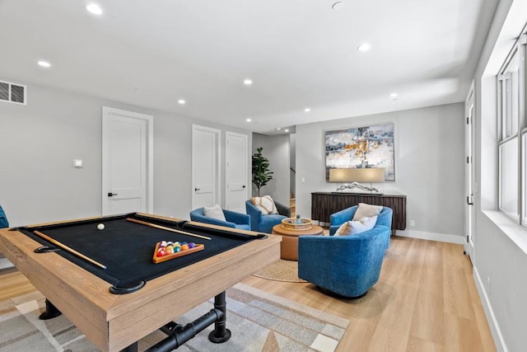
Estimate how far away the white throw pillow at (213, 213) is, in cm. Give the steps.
Endpoints: (203, 209), (224, 215)
Real size ≈ 31.7 cm
Size in pixels = sqrt((224 - 203)^2 + (215 - 209)^2) = 22 px
Focal length ≈ 250 px
Depth = focal length * real size / size in pixels = 250 * 31.7 / 22 = 360.2 cm
